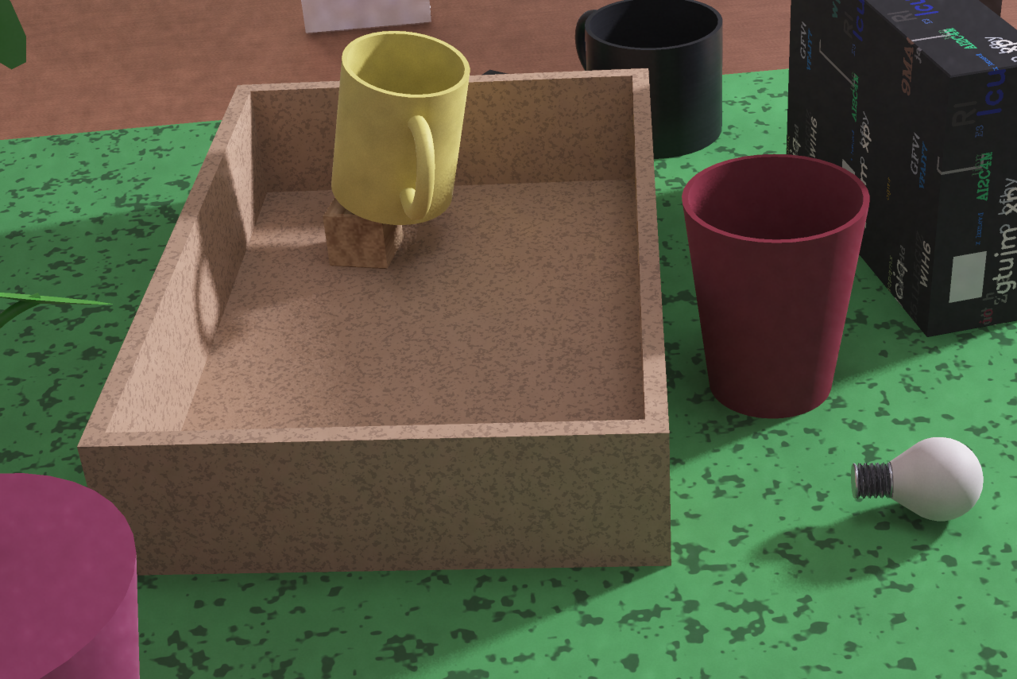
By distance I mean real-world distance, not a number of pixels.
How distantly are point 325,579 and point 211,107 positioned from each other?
220.1 cm

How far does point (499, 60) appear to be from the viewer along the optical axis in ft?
9.62

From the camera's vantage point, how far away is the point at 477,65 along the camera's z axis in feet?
9.59

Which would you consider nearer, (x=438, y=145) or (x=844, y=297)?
(x=844, y=297)

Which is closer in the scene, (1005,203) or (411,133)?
(1005,203)

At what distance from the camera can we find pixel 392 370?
2.896ft

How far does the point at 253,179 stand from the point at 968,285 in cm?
44.2

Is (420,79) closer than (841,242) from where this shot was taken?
No

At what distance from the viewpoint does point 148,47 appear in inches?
121.80

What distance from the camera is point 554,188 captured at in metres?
1.05

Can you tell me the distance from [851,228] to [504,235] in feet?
0.93

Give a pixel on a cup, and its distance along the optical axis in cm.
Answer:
[773,284], 77.3 cm

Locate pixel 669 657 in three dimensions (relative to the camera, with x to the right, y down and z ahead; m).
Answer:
(0.068, 0.135, 0.692)

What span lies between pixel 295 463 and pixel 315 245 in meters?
0.31

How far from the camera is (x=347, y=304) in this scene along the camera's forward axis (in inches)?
37.12

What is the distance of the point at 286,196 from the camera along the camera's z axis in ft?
3.48

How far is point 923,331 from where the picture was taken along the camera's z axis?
2.898ft

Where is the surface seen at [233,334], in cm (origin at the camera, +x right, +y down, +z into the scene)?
(-15.6, -0.3, 92.4)
